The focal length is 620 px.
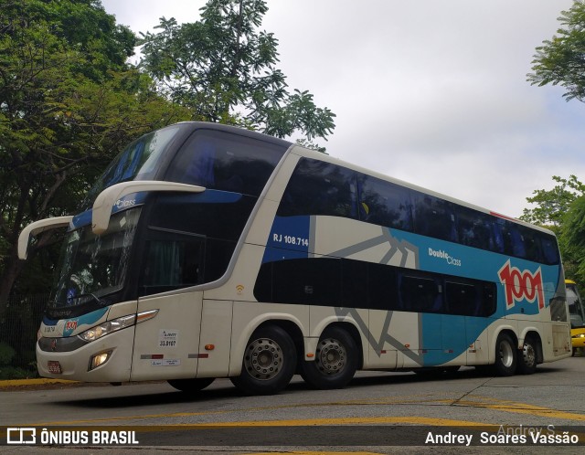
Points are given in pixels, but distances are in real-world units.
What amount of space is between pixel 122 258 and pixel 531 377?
10.4m

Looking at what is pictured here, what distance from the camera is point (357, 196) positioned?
11742mm

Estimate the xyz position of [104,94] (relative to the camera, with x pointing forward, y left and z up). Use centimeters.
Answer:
(1577, 479, 339)

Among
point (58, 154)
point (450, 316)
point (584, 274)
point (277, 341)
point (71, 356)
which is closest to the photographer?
point (71, 356)

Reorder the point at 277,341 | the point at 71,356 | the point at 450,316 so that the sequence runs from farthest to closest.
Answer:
the point at 450,316 → the point at 277,341 → the point at 71,356

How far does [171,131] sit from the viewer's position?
949cm

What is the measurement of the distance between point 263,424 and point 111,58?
1937 centimetres

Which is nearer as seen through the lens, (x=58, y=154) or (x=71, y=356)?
(x=71, y=356)

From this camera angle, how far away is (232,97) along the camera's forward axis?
901 inches

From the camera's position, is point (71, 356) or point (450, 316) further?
point (450, 316)

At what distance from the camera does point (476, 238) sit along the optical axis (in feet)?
48.2

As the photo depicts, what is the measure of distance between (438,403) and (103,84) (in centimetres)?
1255

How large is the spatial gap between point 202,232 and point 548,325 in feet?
38.6

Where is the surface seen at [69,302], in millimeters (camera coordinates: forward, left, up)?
(8961, 3238, -1093)

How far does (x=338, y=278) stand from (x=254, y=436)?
5.58 metres

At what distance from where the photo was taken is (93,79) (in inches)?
750

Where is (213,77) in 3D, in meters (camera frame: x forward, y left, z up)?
(25.94, 3.32, 6.31)

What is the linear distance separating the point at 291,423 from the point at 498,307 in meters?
10.2

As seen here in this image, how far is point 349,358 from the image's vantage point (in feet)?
35.9

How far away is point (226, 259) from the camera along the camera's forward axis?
9.37 metres

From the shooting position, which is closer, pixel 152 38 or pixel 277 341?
pixel 277 341

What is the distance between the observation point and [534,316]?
54.0 ft

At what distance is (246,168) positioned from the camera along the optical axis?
995cm
